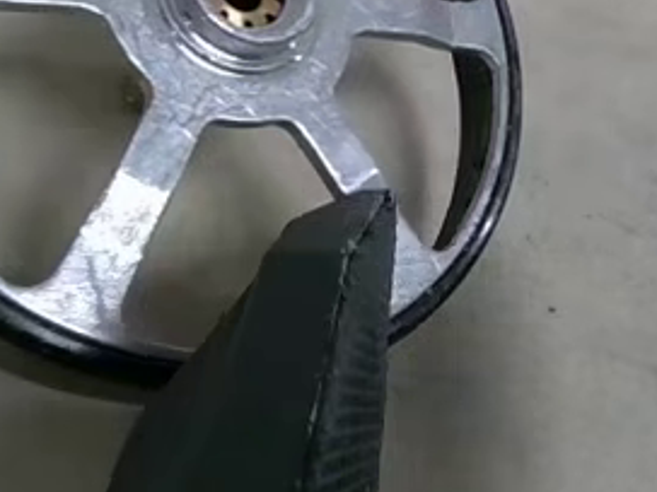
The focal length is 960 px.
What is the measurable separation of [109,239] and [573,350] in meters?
0.067

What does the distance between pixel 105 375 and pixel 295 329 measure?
25 millimetres

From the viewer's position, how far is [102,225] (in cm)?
9.7

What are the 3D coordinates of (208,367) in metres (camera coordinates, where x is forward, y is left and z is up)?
(0.079, 0.009, -0.010)

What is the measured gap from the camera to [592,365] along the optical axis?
0.132 meters

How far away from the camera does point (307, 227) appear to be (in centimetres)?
10.3

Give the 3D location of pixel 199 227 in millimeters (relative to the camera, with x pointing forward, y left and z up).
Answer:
(120, 15, 2)

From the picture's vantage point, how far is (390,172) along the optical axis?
0.447 ft

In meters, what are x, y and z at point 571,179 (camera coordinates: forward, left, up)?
(0.151, -0.039, 0.010)

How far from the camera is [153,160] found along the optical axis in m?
0.099

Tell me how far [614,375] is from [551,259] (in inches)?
0.74

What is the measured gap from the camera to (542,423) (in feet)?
0.406

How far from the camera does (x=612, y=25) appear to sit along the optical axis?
0.592ft

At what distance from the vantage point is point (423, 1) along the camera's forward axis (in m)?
0.119

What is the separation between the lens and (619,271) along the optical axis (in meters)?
0.144

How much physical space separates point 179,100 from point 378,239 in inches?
1.02
